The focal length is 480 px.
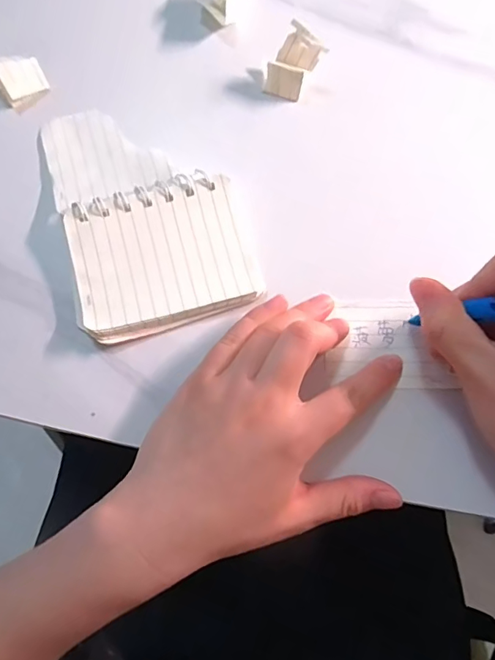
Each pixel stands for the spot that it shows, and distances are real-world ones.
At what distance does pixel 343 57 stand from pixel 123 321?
8.88 inches

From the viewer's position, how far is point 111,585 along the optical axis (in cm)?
21.2

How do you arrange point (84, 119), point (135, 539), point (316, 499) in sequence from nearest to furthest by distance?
point (135, 539) < point (316, 499) < point (84, 119)

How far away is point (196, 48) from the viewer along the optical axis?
0.331 metres

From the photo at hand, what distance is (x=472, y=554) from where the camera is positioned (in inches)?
33.12

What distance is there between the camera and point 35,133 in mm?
311

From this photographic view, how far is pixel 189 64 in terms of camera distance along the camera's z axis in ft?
1.076

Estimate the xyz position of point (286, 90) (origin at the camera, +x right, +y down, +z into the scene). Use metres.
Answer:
(0.024, -0.151, 0.313)

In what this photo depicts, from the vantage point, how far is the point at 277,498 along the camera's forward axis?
0.221 meters

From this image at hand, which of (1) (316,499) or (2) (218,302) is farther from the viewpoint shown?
(2) (218,302)

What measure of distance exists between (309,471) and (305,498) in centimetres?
1.6

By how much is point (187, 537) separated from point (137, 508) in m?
0.027

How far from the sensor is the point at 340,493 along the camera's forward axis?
0.234 m

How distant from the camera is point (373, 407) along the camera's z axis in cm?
25.4

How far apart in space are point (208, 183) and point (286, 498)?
18.1 cm

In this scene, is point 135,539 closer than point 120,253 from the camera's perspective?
Yes

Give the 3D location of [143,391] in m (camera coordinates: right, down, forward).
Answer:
(-0.057, 0.034, 0.260)

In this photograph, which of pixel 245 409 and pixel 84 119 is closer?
pixel 245 409

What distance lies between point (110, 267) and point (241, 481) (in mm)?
142

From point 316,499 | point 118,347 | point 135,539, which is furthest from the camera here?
point 118,347

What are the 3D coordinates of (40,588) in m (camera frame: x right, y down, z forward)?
(-0.100, 0.124, 0.222)

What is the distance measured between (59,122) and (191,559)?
27.6cm

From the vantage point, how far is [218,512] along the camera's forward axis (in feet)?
0.706
